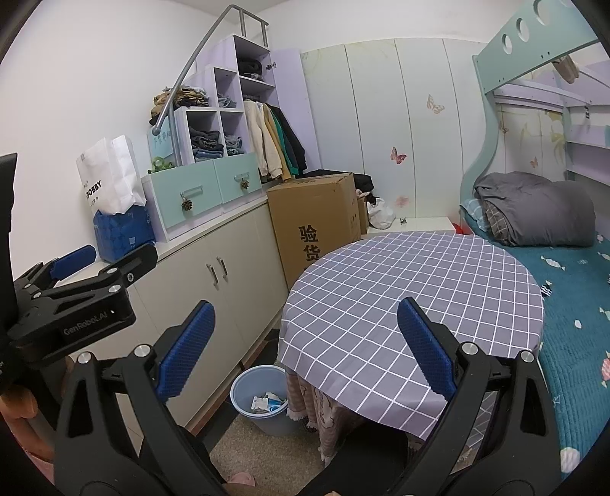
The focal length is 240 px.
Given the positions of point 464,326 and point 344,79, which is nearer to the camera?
point 464,326

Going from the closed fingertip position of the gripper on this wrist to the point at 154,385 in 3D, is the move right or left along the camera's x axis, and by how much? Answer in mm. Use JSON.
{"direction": "left", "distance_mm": 50}

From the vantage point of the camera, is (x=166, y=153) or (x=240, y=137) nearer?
(x=166, y=153)

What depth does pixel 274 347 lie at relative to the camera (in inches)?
49.44

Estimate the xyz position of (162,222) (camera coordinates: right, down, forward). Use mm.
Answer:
(-594, -53, 849)

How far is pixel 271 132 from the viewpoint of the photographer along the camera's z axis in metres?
1.421

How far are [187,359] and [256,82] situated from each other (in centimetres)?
181.6

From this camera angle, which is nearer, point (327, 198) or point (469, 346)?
point (469, 346)

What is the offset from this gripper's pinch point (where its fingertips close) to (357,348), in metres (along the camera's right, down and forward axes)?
(0.077, 0.137, 0.197)

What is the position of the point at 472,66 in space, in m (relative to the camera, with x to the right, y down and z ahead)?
(1.255, -1.271, 1.090)

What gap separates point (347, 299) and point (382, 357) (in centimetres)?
16.6

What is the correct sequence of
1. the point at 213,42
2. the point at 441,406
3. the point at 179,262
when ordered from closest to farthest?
1. the point at 441,406
2. the point at 179,262
3. the point at 213,42

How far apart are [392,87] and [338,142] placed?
62.9cm

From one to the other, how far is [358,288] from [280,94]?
175.0cm

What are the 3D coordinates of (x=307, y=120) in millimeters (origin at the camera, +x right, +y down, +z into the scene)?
(6, -897, 1702)

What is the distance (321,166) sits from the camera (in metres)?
1.843

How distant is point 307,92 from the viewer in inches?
63.91

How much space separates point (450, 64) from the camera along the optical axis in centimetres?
116.0

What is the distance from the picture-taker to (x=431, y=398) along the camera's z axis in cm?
20.9

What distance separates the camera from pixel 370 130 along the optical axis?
5.336ft

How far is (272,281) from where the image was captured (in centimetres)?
140.8

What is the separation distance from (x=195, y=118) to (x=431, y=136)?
158.4cm

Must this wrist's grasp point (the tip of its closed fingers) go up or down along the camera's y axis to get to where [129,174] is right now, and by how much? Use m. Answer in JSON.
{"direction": "up", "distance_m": 0.275}

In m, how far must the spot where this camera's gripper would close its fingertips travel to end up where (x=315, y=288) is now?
0.391

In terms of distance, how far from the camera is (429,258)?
21.02 inches

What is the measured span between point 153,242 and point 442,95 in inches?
79.77

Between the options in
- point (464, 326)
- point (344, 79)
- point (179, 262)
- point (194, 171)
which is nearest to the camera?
point (464, 326)
